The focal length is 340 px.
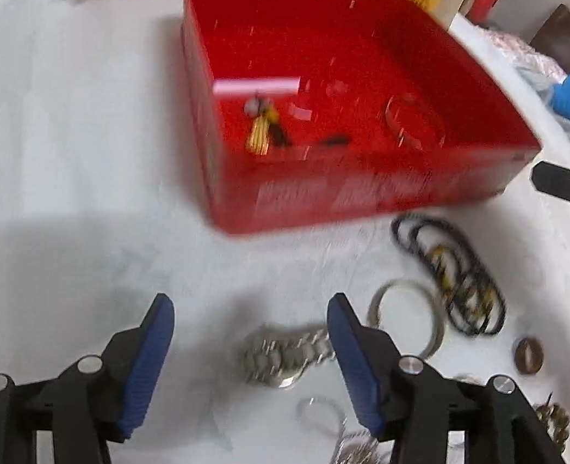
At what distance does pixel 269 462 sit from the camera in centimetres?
13.0

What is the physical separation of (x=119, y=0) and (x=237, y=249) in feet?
1.13

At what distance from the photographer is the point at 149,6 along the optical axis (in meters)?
0.29

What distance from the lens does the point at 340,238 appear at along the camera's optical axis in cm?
19.6

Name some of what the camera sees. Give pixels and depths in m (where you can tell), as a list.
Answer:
- silver ring (404, 315)
- black bead necklace (451, 276)
- silver watch (282, 358): 0.151 m
- brown ring (530, 355)

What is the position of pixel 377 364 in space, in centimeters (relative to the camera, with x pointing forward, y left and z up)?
(8.2, -2.5, -3.5)

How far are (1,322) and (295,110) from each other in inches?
9.54

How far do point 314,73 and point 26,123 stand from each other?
0.24 meters

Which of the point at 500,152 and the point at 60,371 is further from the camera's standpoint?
the point at 500,152

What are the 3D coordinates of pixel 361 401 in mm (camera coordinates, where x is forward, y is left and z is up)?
(79, -21, -45)

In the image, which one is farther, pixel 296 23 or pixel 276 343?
pixel 296 23

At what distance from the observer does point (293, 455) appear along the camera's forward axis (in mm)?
134

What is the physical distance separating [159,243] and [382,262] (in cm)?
12.9

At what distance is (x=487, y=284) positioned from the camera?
0.20 m

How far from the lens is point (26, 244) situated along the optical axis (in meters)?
0.15

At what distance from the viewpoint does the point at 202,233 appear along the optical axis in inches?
6.99

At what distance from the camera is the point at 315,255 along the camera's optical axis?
0.613 feet

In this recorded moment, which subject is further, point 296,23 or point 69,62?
point 296,23
